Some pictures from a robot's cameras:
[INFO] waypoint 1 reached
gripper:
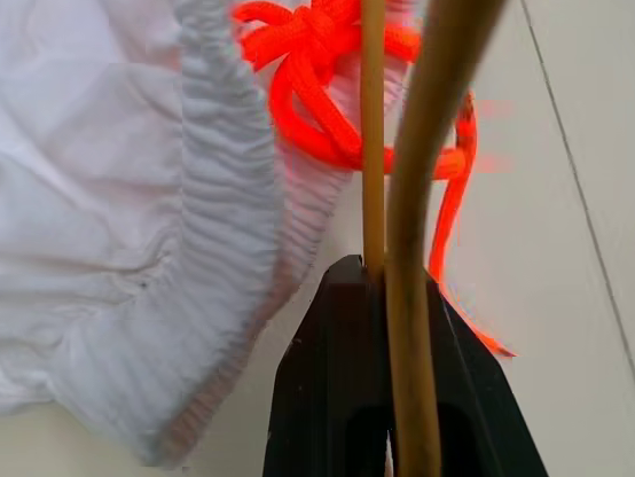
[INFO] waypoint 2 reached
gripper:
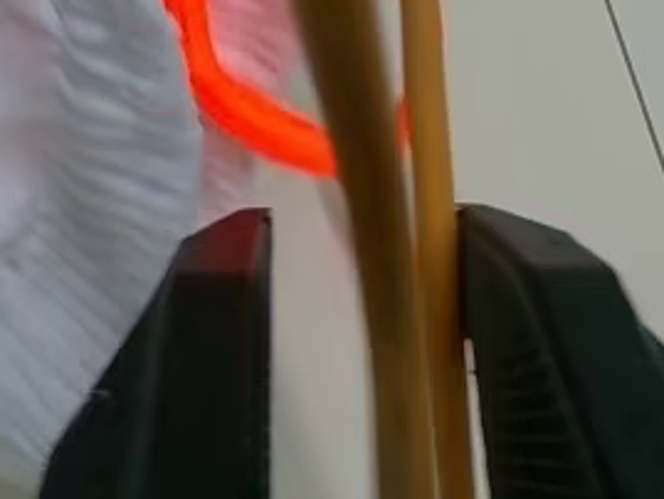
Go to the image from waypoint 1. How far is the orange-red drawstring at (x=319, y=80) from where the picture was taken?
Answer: It's 0.083 m away.
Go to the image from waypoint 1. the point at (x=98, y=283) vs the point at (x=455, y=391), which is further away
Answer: The point at (x=98, y=283) is the more distant one.
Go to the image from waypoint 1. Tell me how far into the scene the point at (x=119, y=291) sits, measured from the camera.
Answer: Approximately 0.088 m.
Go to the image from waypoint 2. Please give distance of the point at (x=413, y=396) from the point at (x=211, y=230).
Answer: About 0.025 m apart.
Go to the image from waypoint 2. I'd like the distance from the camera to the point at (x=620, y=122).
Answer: 0.253 m, roughly.
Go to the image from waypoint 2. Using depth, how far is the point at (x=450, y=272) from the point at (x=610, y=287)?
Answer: Roughly 0.018 m.
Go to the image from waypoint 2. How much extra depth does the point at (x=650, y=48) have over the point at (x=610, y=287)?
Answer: 0.189 m, approximately.
